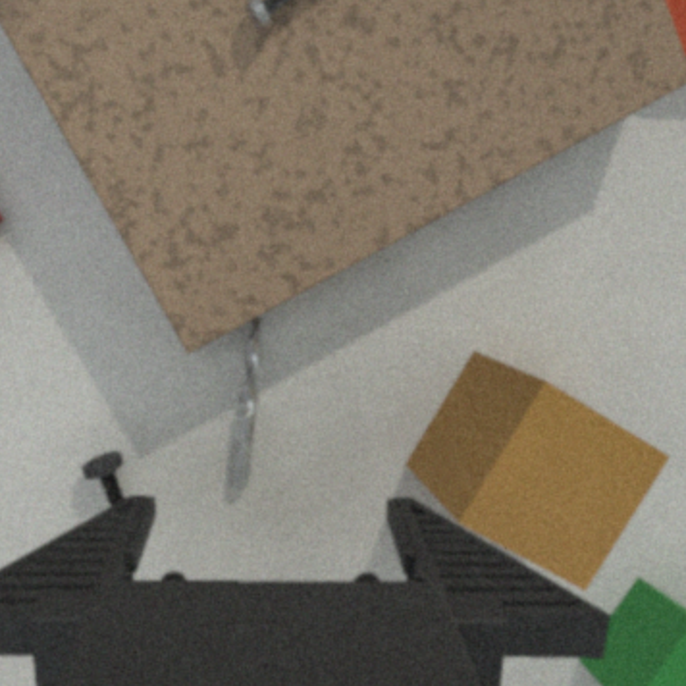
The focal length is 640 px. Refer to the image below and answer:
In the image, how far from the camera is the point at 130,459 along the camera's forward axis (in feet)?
0.765

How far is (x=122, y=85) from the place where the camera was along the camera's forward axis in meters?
0.182

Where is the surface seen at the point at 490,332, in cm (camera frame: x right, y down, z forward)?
(5.7, -0.4, 25.8)

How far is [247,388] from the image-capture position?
23.3cm

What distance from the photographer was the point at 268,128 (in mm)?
194

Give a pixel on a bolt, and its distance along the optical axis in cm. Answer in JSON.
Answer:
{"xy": [105, 471], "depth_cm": 21.8}

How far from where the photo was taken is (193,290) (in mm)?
197

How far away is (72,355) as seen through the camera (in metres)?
0.222

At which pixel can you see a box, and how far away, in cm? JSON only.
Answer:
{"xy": [359, 70], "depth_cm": 19.8}

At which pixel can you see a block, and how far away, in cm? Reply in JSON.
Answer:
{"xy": [534, 469], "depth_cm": 21.1}

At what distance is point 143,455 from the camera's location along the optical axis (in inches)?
9.22

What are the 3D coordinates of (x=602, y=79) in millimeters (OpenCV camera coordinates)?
(84, -87, 216)

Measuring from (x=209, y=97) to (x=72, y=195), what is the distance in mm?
64

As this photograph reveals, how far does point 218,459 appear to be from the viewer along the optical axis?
24.1cm
